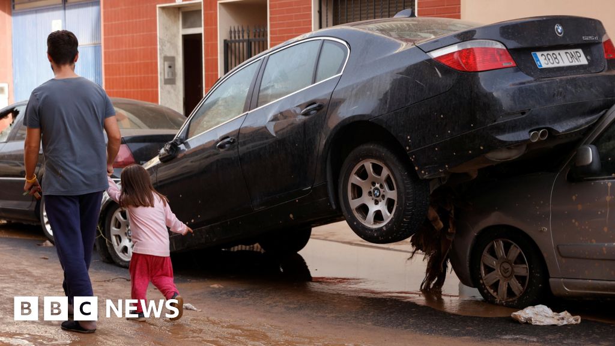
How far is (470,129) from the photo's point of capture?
5.30m

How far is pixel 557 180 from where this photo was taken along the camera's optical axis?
5.66 meters

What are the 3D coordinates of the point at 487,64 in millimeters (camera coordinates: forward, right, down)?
(5340, 1102, -664)

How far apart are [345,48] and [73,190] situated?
2240 millimetres

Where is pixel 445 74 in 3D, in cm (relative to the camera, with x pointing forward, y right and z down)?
(543, 86, -62)

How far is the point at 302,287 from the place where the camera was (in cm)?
725

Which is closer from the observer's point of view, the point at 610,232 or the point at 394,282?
the point at 610,232

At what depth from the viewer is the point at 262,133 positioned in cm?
655

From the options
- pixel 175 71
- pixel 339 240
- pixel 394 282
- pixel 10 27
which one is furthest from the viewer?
pixel 10 27

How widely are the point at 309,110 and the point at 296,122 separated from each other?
0.45 feet

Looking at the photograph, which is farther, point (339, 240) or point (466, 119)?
point (339, 240)

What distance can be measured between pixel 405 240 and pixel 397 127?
400 cm

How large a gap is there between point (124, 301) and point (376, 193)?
6.75 feet

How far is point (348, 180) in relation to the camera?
19.5 ft

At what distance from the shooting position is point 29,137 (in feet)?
16.6

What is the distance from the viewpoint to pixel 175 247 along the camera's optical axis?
7.57 m

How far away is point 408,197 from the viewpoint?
5.61 m

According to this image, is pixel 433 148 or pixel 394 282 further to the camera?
pixel 394 282

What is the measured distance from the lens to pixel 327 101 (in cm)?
610

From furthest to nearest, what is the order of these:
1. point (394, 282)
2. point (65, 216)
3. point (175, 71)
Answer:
point (175, 71) > point (394, 282) > point (65, 216)

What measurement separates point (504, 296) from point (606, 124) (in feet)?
4.48

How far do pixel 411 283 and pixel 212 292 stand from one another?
167 cm

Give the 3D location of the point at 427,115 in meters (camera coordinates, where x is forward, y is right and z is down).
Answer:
(5.48, 0.75, -0.36)
